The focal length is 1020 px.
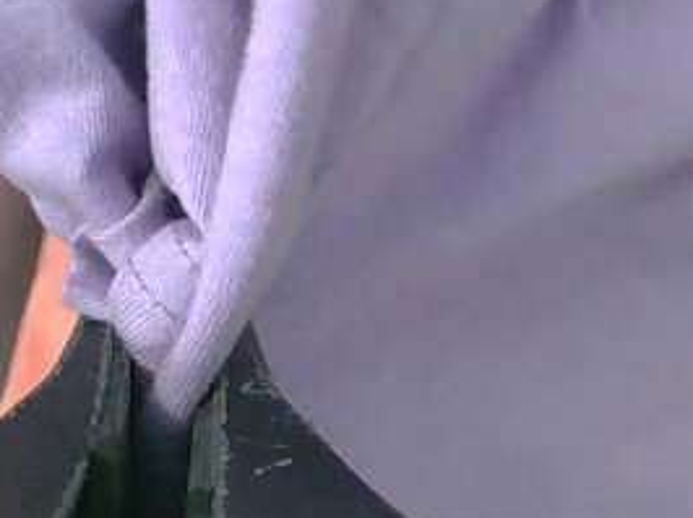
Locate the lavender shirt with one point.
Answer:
[438, 66]

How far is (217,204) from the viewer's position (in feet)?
0.386

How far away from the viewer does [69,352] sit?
0.118 m

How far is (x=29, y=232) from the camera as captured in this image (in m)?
0.461

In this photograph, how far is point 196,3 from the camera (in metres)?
0.122

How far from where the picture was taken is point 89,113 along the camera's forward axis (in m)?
0.126

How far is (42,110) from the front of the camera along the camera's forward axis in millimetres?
127

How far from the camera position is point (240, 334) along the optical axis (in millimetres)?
124

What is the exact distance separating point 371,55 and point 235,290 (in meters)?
0.048

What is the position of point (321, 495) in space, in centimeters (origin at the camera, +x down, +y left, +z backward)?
(1.8, 0.2, -8.1)

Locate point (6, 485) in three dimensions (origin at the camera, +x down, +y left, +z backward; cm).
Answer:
(1.8, 2.7, -7.9)

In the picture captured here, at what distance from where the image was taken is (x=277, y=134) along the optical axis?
4.64 inches
